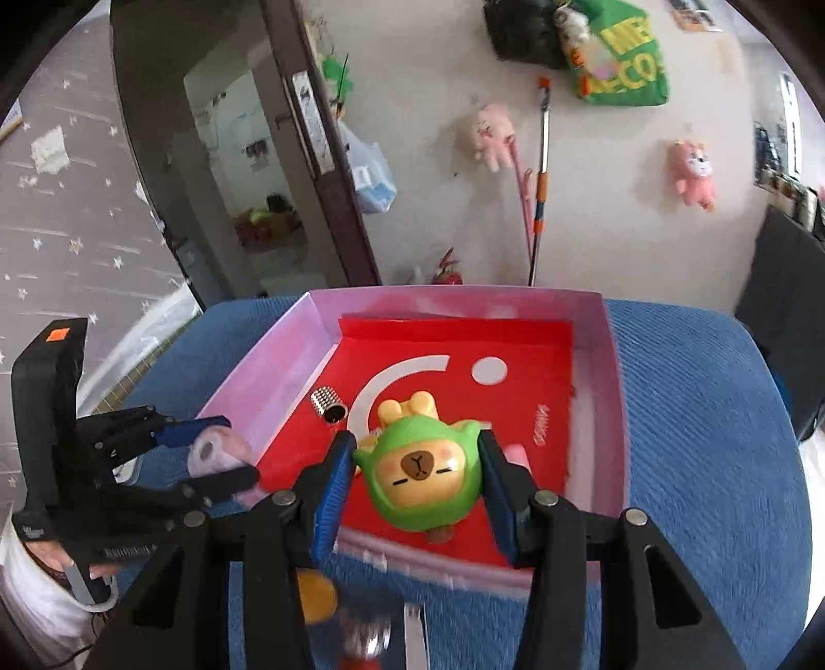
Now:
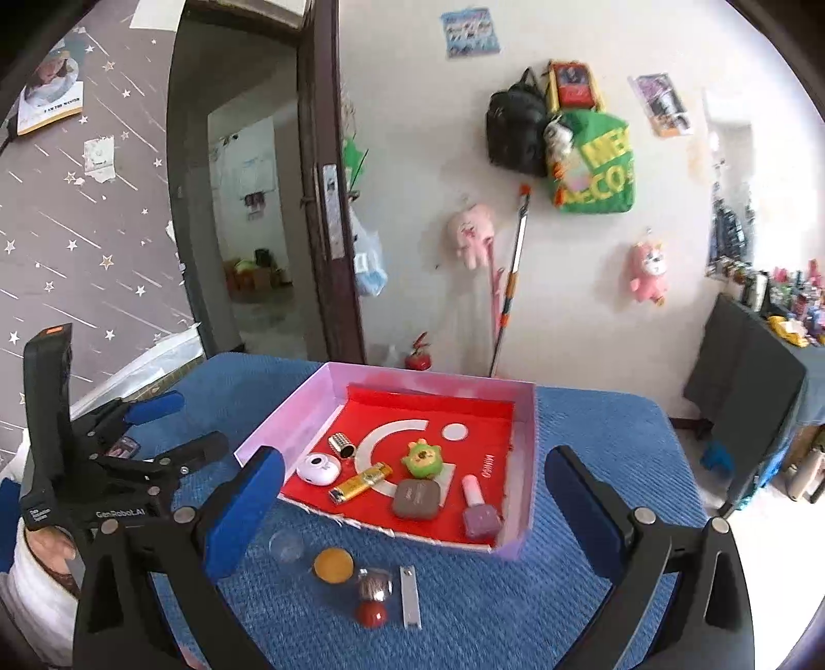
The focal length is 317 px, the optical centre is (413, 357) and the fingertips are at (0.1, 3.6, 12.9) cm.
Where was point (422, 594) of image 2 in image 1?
[436, 642]
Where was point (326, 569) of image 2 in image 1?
[304, 600]
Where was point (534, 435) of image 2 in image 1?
[615, 367]
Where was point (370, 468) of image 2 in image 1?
[367, 436]
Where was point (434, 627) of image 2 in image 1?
out of view
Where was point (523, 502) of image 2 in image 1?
[599, 483]
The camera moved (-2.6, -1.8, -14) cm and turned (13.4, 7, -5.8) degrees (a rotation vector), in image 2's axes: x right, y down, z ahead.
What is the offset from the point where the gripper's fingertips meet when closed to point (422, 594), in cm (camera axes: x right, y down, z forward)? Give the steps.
Match in image 1: (436, 642)
Lens distortion: too large to triangulate
Depth: about 22.8 cm
Right of the camera: about 0.8 cm
Down from the camera: about 21.3 cm
Offset = (right, down, depth) - fingertips = (0.8, 21.3, 22.8) - (0.1, 3.6, 12.9) = (0.7, 17.7, 9.9) cm
Would the fingertips close on that exact spot? no
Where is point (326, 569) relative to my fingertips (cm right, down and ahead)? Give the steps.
Match in image 1: (304, 600)
Lens distortion: too large to triangulate
Depth: about 23.9 cm
Right of the camera: about -8.1 cm
Down from the camera: about 19.7 cm
Offset = (right, down, depth) - fingertips = (-8.1, 19.7, 23.9) - (0.1, 3.6, 12.9) = (-8.2, 16.1, 11.0) cm
Would the fingertips close on that exact spot? no
